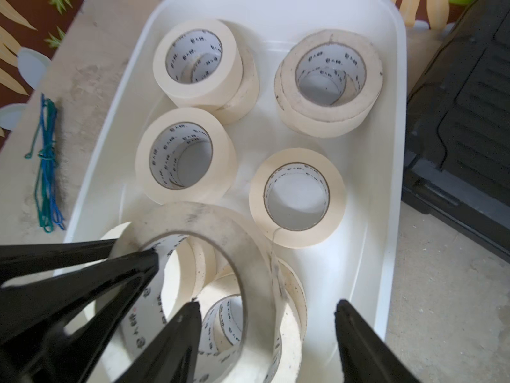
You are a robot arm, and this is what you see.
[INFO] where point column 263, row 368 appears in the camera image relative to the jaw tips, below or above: below
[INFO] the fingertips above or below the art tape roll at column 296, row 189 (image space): below
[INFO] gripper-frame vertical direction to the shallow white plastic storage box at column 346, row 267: down
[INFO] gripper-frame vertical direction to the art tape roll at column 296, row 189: down
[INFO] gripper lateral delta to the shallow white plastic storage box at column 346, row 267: 9.7 centimetres to the right
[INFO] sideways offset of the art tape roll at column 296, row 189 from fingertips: 4.3 centimetres to the right
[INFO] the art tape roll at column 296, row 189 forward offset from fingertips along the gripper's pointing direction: 20.7 centimetres
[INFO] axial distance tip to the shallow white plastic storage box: 13.3 centimetres
